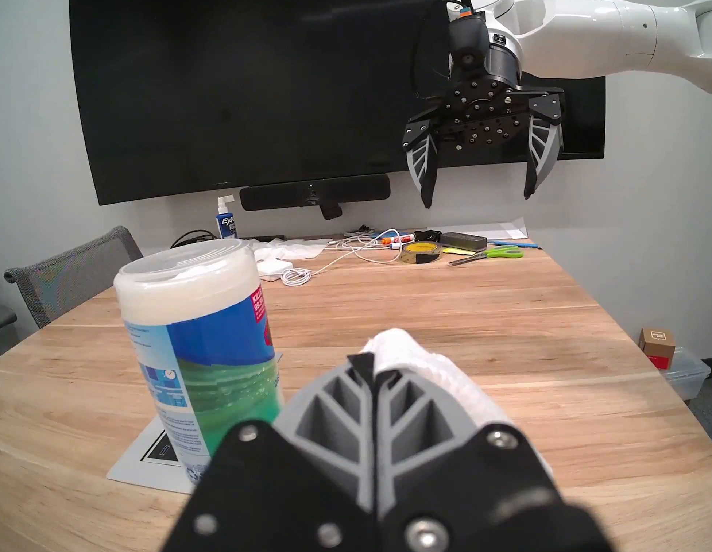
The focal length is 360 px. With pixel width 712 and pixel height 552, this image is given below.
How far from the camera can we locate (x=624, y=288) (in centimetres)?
116.8

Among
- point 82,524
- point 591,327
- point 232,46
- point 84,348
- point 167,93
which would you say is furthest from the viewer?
point 167,93

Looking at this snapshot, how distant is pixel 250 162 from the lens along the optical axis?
106.8 cm

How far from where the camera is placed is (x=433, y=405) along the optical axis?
0.092 m

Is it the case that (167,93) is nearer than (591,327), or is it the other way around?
(591,327)

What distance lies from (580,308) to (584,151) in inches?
23.37

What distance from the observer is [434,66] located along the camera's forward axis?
908mm

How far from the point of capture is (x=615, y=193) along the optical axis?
1061 mm

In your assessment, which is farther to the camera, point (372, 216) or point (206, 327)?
point (372, 216)

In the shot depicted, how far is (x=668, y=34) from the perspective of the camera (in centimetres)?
28.9

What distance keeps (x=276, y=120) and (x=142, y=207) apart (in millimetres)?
675

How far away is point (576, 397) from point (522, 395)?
6.0 cm

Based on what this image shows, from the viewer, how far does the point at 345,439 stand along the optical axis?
8.7 cm

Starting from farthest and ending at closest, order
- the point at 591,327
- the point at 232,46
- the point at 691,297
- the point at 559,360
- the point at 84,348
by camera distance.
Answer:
1. the point at 691,297
2. the point at 232,46
3. the point at 84,348
4. the point at 591,327
5. the point at 559,360

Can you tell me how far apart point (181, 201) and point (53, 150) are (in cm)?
64.8

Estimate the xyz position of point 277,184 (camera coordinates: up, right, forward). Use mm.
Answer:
(274, -237, 1064)

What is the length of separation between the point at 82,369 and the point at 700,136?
177.4 cm

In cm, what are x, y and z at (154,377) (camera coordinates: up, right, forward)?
(-7.5, -14.8, 25.2)

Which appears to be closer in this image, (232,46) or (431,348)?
(431,348)

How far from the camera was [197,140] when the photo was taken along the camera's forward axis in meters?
1.062

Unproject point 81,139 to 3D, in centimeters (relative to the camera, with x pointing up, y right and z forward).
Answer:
(52.4, -107.3, 124.3)

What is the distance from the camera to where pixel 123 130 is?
1.078 metres

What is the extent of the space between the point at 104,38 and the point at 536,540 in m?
1.487
